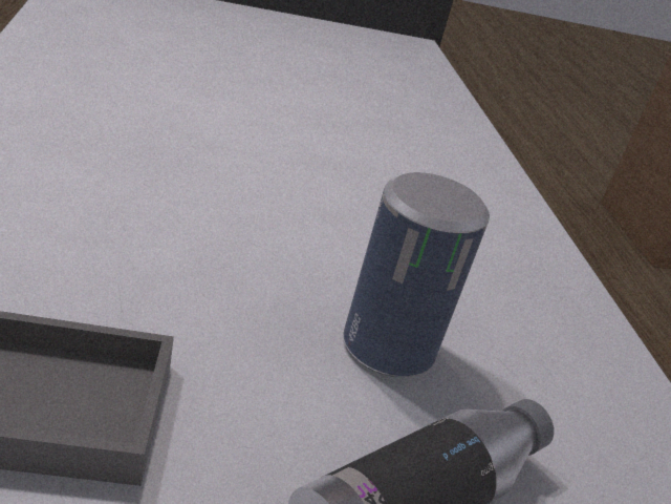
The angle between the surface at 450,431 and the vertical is 73°.
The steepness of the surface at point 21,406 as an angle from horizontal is 0°.
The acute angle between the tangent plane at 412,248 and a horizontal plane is 90°.
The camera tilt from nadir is 58°.
